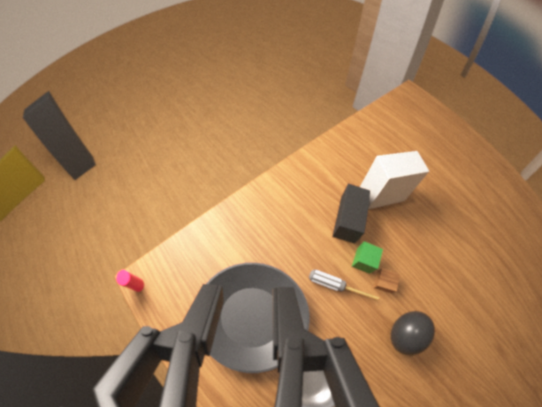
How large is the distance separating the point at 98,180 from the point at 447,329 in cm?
166.9

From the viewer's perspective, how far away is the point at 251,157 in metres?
1.33

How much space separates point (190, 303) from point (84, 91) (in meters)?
2.53

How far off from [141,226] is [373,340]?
1132 millimetres

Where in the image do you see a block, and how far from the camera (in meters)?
(367, 257), 0.333 meters

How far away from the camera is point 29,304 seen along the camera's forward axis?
82.4cm

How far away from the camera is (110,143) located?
1.38m

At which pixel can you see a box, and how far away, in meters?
[352, 214], 0.352 meters

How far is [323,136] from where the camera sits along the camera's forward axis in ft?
1.61

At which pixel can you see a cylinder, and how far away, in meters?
(130, 280), 0.292 meters

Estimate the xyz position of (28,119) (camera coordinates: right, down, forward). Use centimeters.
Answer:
(-123.3, -40.4, 75.9)

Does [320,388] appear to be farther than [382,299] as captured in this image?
No

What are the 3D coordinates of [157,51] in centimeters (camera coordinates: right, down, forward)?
(-118.4, -157.2, 203.2)

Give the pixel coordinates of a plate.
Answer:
[249,316]

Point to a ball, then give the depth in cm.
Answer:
(412, 333), 25.2 cm

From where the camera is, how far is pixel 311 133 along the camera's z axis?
143.2 cm

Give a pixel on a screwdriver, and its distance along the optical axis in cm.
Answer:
(333,282), 33.0 cm

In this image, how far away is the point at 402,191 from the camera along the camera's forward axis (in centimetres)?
37.8

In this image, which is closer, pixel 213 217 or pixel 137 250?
pixel 213 217

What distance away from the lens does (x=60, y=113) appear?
2.991 ft

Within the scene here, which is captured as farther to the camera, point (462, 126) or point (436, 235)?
point (462, 126)

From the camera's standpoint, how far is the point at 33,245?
99.6cm

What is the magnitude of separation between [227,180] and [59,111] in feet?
3.43
